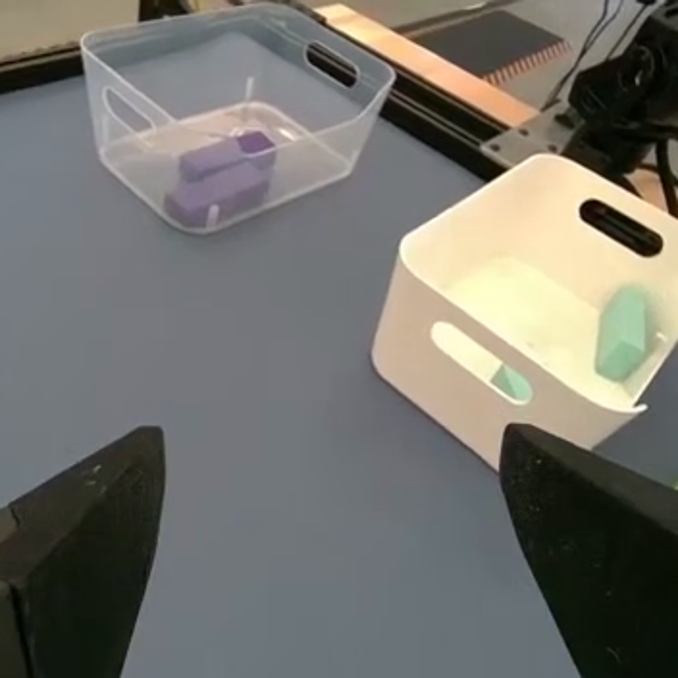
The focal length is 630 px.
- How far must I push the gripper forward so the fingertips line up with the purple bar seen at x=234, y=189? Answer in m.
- Around 0.317 meters.
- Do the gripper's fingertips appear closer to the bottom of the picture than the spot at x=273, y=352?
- Yes.
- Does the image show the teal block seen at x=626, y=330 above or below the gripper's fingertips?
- Above.
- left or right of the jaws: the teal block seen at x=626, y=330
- Right.
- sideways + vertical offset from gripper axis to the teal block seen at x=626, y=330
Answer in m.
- Right: 0.202 meters / down: 0.059 meters.
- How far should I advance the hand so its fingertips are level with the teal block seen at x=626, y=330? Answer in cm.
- Around 25.8 centimeters.
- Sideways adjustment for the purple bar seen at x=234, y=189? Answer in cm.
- Left: 3.5 centimeters.
